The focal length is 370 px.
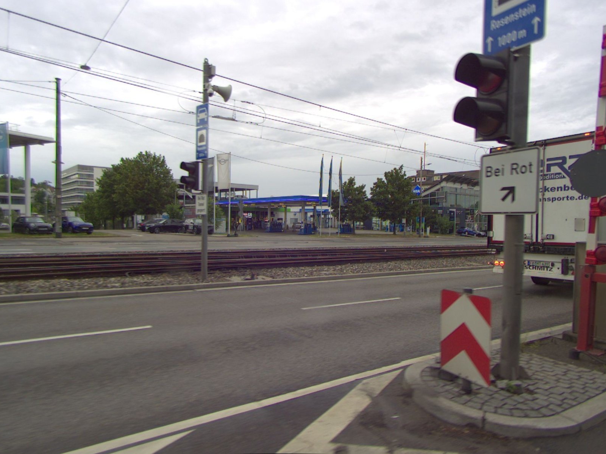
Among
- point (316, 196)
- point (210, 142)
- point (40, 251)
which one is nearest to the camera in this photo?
point (210, 142)

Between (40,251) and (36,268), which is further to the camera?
(40,251)

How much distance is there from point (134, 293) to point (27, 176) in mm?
36892

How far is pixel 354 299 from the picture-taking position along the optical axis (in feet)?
27.9

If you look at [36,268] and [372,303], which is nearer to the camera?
[372,303]

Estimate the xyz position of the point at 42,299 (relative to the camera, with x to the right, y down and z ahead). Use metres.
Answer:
(-5.37, 1.45, 7.44)

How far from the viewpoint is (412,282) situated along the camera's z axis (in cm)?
1190

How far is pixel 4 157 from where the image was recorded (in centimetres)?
2728

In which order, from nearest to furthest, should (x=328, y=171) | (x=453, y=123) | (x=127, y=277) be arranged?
(x=453, y=123)
(x=127, y=277)
(x=328, y=171)

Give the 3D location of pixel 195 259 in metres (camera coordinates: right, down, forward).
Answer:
(-4.03, 1.17, 13.79)

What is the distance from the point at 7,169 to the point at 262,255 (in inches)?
944

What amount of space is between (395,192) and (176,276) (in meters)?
50.7

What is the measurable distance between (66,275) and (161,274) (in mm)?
2451

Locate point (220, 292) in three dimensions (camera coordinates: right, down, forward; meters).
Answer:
(-2.01, 1.53, 8.94)

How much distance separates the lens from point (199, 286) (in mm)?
9597

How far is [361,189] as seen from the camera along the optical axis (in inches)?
2024

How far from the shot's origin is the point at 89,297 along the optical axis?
25.0 ft

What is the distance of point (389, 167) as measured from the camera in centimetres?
5836

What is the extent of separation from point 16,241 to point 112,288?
18.7 meters

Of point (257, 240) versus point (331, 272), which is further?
point (257, 240)

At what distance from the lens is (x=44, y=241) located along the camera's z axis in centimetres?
2281

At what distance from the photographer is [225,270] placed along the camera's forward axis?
1240 centimetres

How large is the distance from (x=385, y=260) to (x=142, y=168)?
4684 cm
